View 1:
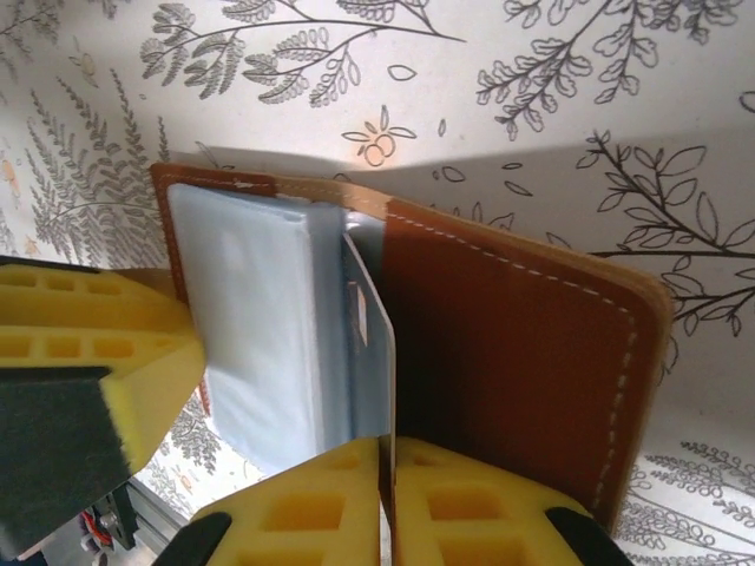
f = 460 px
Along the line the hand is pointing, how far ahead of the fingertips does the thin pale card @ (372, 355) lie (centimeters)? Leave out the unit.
1.5
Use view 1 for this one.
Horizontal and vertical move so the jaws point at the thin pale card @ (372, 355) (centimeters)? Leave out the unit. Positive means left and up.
(0.3, 1.4)
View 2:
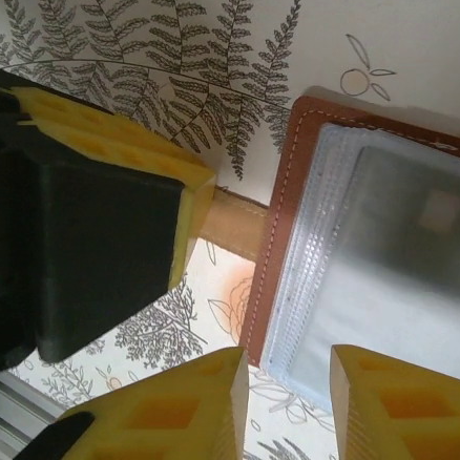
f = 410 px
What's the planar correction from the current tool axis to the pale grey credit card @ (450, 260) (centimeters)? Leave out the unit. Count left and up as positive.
(-4.5, 1.1)
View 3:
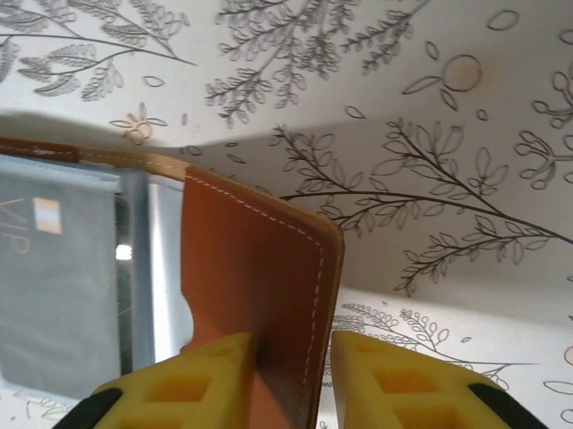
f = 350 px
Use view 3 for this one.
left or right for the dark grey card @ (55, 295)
left
